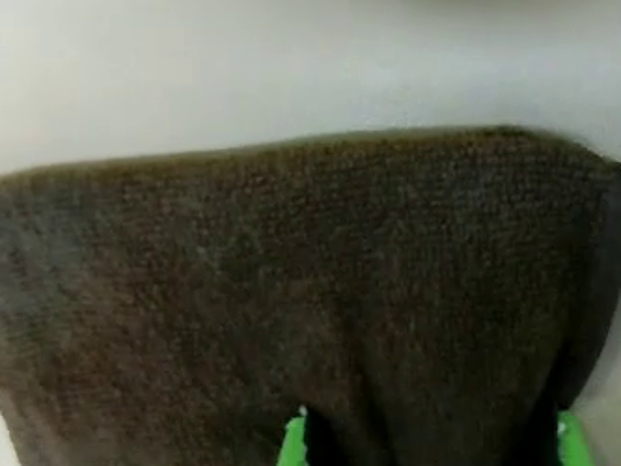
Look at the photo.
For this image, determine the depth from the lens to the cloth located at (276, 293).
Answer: 146 millimeters
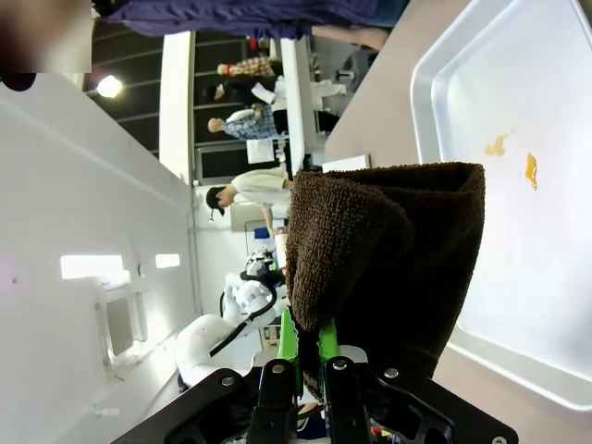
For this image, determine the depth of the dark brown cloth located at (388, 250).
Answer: 114 millimeters
